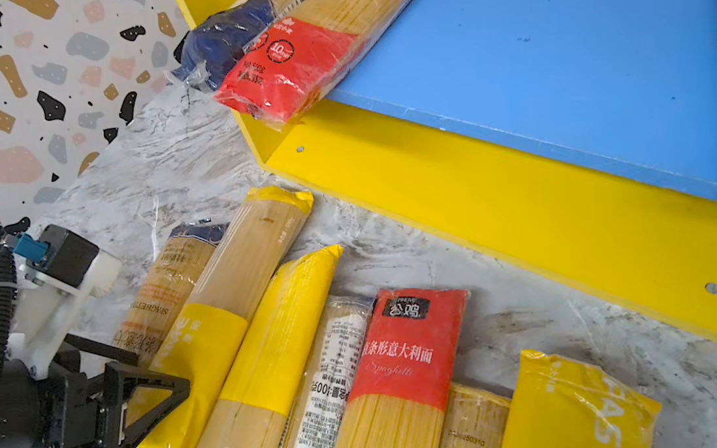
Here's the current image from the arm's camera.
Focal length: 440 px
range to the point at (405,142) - 20.4 inches
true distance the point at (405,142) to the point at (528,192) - 5.9 inches
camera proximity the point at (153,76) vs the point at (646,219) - the point at (646,219)
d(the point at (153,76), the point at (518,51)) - 25.2 inches
